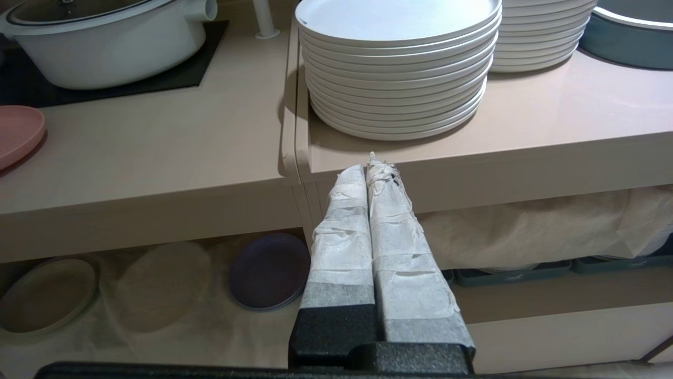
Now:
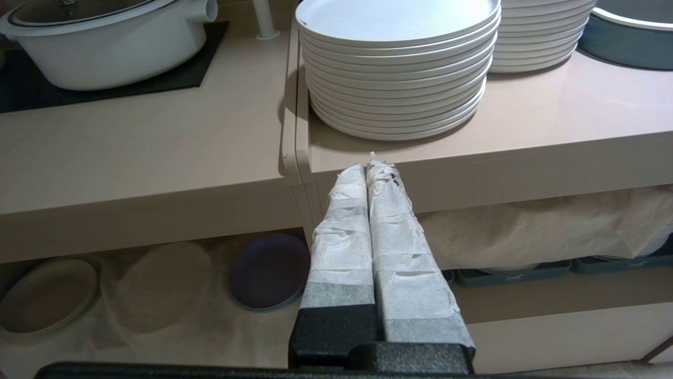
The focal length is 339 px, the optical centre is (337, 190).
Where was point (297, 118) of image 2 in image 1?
[297, 117]
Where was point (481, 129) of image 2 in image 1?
[481, 129]
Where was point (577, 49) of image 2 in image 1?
[578, 49]
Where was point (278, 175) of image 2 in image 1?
[278, 175]
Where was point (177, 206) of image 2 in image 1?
[177, 206]
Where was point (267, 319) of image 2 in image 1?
[266, 319]
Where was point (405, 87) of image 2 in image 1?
[405, 86]
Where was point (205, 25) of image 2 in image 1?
[204, 24]
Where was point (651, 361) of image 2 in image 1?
[650, 361]
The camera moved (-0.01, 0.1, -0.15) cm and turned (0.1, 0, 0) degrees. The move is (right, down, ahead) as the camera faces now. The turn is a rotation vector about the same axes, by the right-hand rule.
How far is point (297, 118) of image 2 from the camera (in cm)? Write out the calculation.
Same point in image 1: (297, 117)
Lens distortion: small
With the camera's turn undone = (297, 117) rotated by (-0.1, 0, 0) degrees = (297, 118)
Shift in x = 297 - 297 = 0 px, too small to triangulate
Depth by eye: about 42.4 cm
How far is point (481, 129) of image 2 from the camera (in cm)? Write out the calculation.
Same point in image 1: (481, 129)
Lens distortion: small
With the camera's turn undone = (481, 129) rotated by (-0.1, 0, 0) degrees = (481, 130)
Shift in y = 130 - 129 = 1 px, too small to triangulate
Depth by eye: about 41.2 cm
